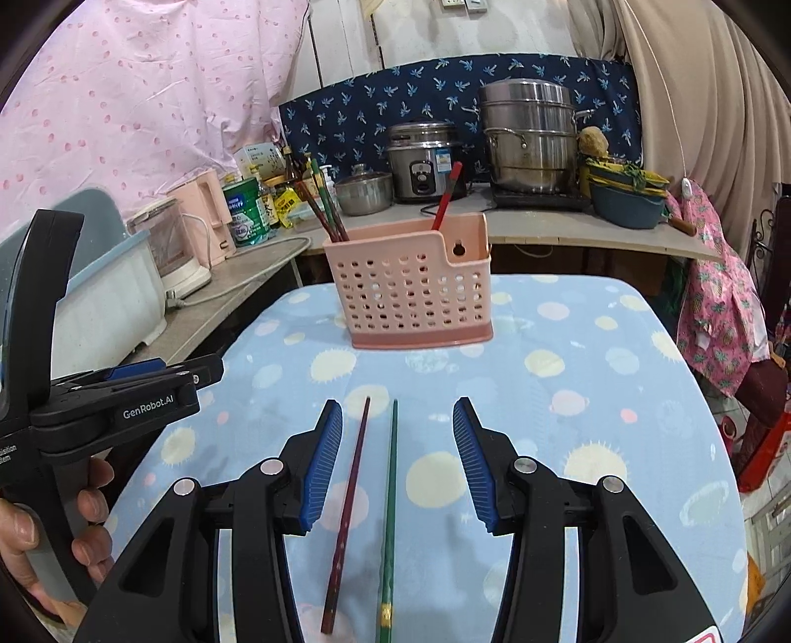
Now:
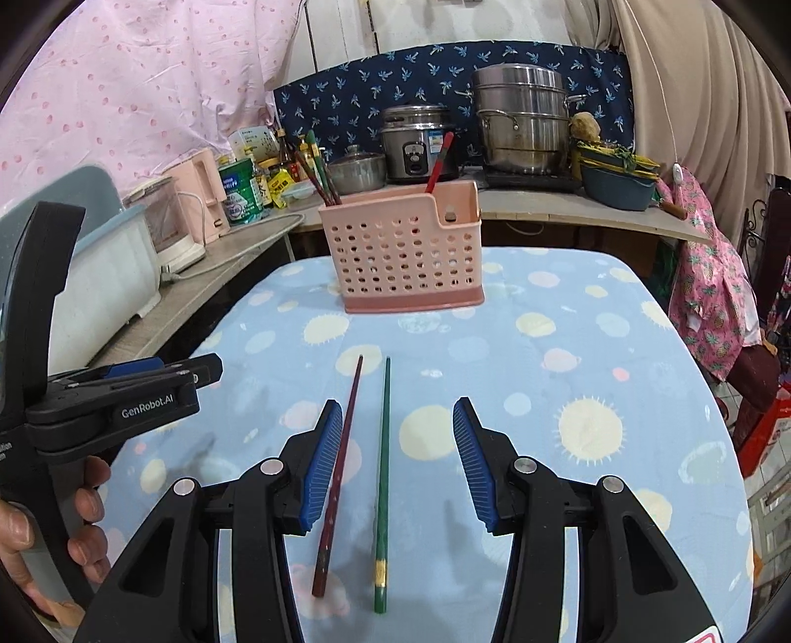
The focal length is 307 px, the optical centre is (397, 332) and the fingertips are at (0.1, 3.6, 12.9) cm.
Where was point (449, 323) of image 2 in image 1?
[457, 361]
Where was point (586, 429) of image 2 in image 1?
[590, 475]
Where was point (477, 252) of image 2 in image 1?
[486, 288]
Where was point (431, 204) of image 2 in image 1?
[439, 241]
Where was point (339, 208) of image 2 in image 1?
[344, 245]
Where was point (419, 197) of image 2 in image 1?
[426, 234]
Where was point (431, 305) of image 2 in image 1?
[439, 342]
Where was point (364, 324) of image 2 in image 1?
[371, 361]
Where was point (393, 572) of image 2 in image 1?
[398, 613]
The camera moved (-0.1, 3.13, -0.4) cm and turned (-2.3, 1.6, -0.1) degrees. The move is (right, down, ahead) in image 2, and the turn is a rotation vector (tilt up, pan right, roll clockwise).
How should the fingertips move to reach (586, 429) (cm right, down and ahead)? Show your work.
In image 1: (590, 475)
Lens distortion: too large to triangulate
Depth ~ 21.2 cm
Right of the camera ~ 15.7 cm
Down from the camera ~ 8.1 cm
From the fingertips = (right, down, depth) - fingertips = (15.7, 8.1, 21.2) - (0.1, 3.6, 12.9) = (15.6, 4.5, 8.3) cm
Between the fingers? no
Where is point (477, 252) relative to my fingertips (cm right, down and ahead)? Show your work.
In image 1: (486, 288)
Lens distortion: too large to triangulate
Depth ~ 34.3 cm
Right of the camera ~ 9.4 cm
Down from the camera ~ -9.4 cm
From the fingertips = (right, down, depth) - fingertips = (9.4, -9.4, 34.3) - (0.1, 3.6, 12.9) = (9.3, -13.0, 21.4) cm
Between the fingers? no
